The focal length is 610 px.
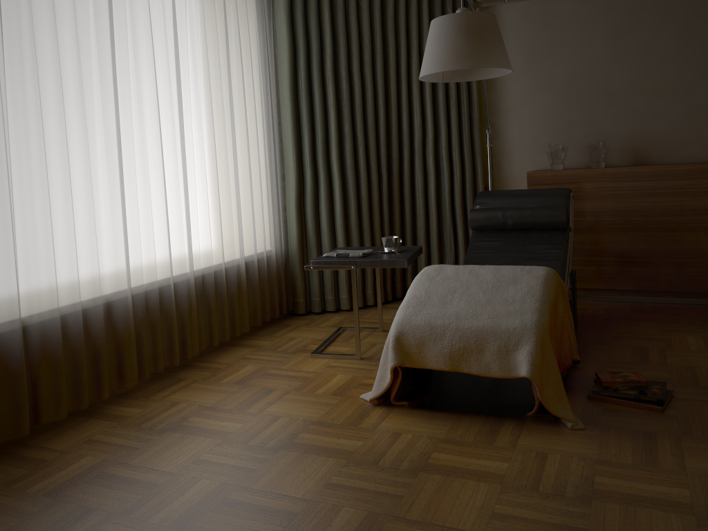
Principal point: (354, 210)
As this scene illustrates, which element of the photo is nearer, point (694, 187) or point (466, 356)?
point (466, 356)

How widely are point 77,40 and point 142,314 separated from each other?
128 centimetres

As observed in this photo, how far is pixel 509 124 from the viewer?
4.71 meters

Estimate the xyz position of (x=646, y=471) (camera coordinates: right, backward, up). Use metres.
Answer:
(0.91, -1.90, -0.81)

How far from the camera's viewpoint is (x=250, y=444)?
7.37 ft

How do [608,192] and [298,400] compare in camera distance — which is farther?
[608,192]

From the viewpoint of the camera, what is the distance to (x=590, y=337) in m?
3.33

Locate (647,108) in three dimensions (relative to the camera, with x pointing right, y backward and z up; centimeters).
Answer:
(207, -431, 72)

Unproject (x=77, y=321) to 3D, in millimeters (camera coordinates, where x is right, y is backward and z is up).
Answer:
(-1160, -2564, -464)

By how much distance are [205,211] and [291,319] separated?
43.9 inches

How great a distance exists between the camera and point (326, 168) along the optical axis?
13.6 feet

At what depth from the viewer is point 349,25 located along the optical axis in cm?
420

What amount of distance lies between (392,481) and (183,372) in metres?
1.55

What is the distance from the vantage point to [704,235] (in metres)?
3.85

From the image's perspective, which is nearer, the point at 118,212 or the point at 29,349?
the point at 29,349

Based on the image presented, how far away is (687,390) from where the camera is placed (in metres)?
2.52

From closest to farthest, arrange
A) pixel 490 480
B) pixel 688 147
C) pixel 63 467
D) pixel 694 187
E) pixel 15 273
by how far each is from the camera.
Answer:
pixel 490 480, pixel 63 467, pixel 15 273, pixel 694 187, pixel 688 147

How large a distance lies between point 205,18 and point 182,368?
6.33 ft

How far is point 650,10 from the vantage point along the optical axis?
4.25 meters

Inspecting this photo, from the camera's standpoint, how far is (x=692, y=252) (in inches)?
153

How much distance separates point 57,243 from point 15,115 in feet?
1.76

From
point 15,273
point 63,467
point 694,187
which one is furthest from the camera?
point 694,187

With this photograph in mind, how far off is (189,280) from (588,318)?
2.37 metres
